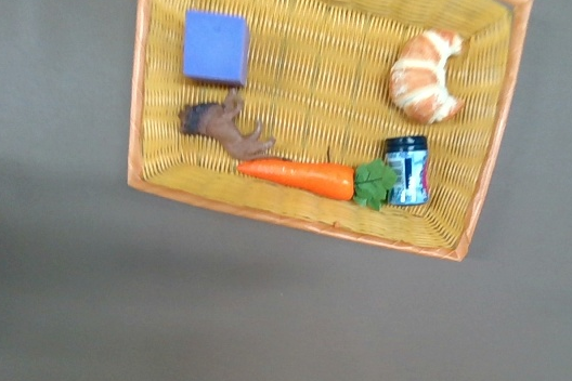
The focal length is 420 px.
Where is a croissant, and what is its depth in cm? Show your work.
Location: (420, 93)
Edge pixels: (425, 32), (427, 122)
Size in pixels = √((427 − 425)² + (122 − 32)²) = 90 px
Physical size ≈ 9.7 cm
Distance from the camera = focal length × physical size / size in pixels = 420 × 9.7 / 90 = 45.3 cm
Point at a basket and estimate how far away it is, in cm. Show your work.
Location: (326, 41)
Edge pixels: (135, 58), (504, 128)
Size in pixels = √((504 − 135)² + (128 − 58)²) = 376 px
Physical size ≈ 39.6 cm
Distance from the camera = focal length × physical size / size in pixels = 420 × 39.6 / 376 = 44.2 cm
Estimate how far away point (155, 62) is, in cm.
44.1
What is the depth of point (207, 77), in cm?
44.0
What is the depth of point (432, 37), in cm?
45.5
